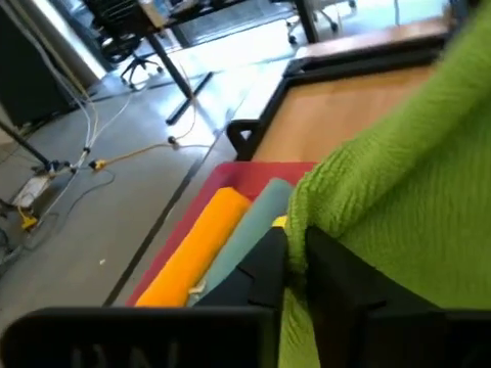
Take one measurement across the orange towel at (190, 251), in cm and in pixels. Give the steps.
Actual size ≈ 4.9 cm
Edge pixels: (180, 243), (209, 265)
Size in pixels = √((209 - 180)² + (265 - 243)²) = 36 px
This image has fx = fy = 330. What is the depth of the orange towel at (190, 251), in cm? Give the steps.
Distance from the camera = focal length × actual size / size in pixels = 330 × 4.9 / 36 = 44.9 cm
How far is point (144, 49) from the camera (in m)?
4.03
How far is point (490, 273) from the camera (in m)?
0.12
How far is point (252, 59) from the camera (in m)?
3.14
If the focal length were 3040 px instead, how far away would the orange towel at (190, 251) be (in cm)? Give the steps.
Distance from the camera = focal length × actual size / size in pixels = 3040 × 4.9 / 36 = 413.8 cm
